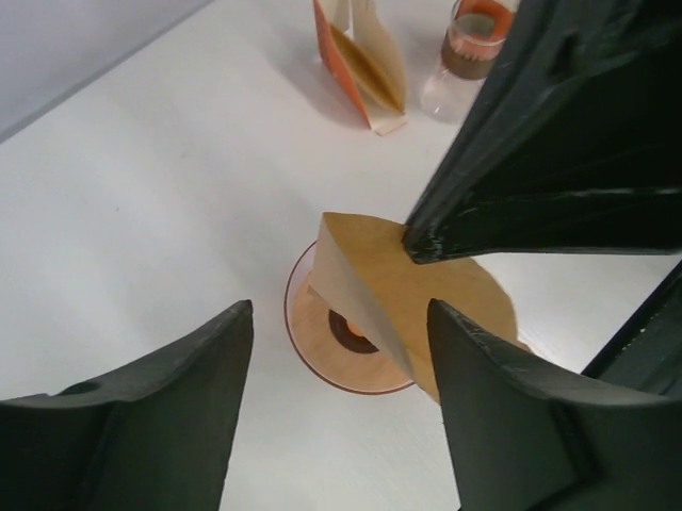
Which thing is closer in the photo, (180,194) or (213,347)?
(213,347)

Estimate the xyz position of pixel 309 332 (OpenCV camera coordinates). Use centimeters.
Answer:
(-3.1, 6.5, 33.5)

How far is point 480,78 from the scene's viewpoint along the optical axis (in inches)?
19.15

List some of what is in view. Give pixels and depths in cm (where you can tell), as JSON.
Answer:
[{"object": "clear glass vessel", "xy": [469, 48]}, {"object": "dripper", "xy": [310, 345], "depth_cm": 33.1}, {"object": "filter", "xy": [389, 281], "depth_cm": 13.7}]

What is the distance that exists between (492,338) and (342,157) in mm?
462

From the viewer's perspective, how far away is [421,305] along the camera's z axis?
14.3 centimetres

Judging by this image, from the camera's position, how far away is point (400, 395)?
45.7 centimetres

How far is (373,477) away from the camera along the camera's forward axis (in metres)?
0.43

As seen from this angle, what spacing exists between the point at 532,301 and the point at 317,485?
32.0 cm

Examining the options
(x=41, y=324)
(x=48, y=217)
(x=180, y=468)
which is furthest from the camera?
(x=48, y=217)

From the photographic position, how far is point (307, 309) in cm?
34.1

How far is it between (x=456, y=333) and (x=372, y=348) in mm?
232

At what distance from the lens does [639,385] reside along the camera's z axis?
1.509 feet

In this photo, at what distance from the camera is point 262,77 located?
57.2cm

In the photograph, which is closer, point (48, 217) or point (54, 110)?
point (48, 217)

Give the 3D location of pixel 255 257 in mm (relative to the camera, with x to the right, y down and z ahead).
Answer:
(-111, 5, 500)

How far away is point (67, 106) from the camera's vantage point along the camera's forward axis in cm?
55.8

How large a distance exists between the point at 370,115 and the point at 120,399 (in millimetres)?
522
